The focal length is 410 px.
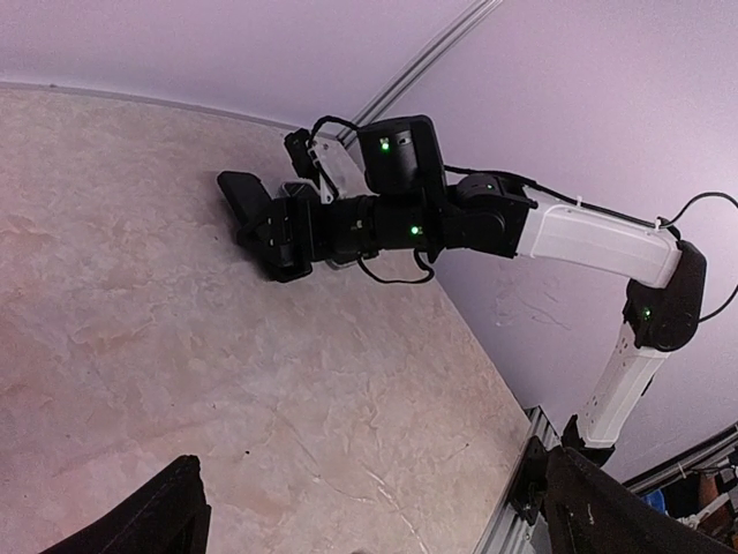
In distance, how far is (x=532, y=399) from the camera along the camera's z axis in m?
0.790

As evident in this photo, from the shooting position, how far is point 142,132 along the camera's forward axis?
1.397ft

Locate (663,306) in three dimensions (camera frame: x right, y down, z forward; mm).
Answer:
(309, 30, 352)

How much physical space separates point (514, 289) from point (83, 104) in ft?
2.588

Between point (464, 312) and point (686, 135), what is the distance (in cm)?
58.5

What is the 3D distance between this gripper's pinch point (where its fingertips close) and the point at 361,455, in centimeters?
32.0

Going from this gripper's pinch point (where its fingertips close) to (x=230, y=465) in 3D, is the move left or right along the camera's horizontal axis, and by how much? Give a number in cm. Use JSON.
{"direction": "left", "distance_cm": 11.2}

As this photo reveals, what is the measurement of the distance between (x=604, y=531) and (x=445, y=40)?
90.1cm

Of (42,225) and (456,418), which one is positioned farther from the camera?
(456,418)

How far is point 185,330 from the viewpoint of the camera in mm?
331

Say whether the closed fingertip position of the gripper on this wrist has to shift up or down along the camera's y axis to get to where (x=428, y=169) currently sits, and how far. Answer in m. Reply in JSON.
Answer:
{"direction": "up", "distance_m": 0.146}

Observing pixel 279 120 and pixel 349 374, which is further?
pixel 279 120

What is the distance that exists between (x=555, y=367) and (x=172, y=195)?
74.1 cm

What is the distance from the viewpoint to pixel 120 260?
12.48 inches

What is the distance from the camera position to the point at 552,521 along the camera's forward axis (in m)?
0.085

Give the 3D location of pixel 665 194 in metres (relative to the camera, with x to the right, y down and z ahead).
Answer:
(0.543, -0.153, 0.602)

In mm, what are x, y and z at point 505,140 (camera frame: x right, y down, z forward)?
(269, -273, 751)

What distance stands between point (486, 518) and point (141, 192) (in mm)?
570

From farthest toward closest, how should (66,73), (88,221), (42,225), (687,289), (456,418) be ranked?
(456,418) > (66,73) > (687,289) > (88,221) > (42,225)

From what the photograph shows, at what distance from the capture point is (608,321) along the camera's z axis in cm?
69.1

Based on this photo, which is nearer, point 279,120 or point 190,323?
point 190,323

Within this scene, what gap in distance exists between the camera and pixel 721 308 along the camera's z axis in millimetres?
561

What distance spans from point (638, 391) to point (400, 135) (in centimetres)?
42.6

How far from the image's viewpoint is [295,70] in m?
0.640

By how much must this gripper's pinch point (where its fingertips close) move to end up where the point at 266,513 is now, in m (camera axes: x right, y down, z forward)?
(-0.083, 0.136, 0.185)

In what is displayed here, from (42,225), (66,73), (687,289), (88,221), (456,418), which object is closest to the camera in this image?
(42,225)

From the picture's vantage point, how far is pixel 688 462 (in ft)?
1.950
